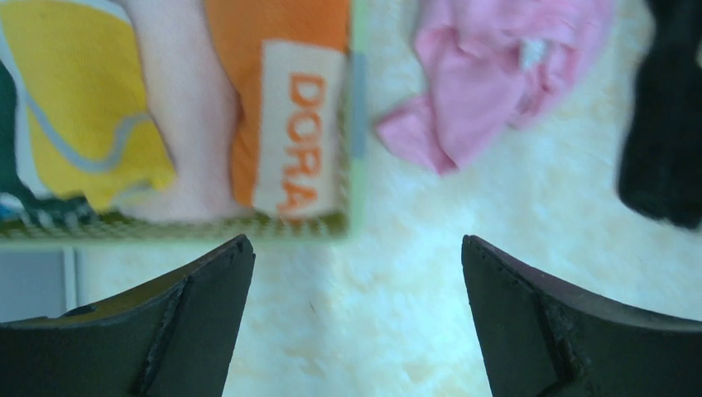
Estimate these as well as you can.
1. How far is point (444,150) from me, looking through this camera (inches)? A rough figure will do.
13 inches
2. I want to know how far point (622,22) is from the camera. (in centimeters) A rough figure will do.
37 centimeters
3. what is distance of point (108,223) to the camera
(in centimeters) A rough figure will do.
27 centimeters
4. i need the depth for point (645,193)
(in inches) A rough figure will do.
14 inches
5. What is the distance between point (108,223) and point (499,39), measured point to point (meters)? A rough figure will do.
0.34 meters
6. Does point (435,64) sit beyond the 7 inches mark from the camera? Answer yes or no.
yes
